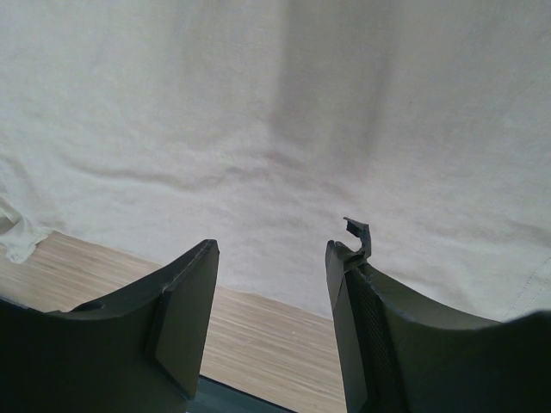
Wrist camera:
Q1. Tell me the distance from the viewpoint to the spot at pixel (219, 77). Reply in plain English.
A1. From the lens, the spot at pixel (219, 77) is about 7.2 inches away.

Q2. Tell me the distance from the viewpoint to the spot at pixel (529, 124). Reply in plain English.
A2. From the lens, the spot at pixel (529, 124) is about 5.9 inches away.

Q3. Tell me the distance from the viewpoint to the spot at pixel (297, 286). Reply in plain English.
A3. From the lens, the spot at pixel (297, 286) is about 10.2 inches away.

Q4. Tell me the distance from the viewpoint to the spot at pixel (396, 349). Reply in plain English.
A4. From the lens, the spot at pixel (396, 349) is about 2.6 inches away.

